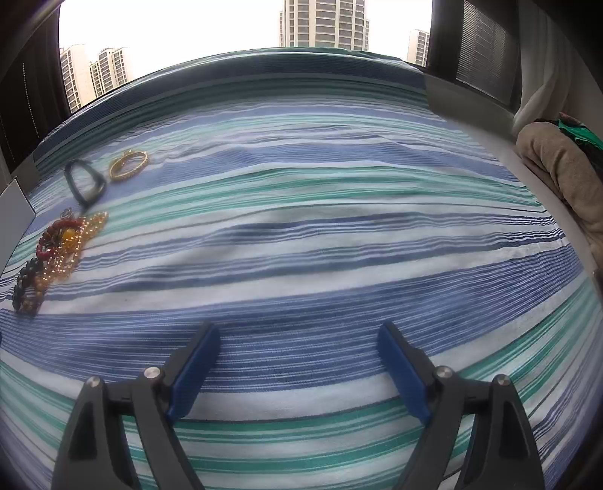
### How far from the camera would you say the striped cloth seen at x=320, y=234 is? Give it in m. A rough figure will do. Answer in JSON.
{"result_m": 0.16}

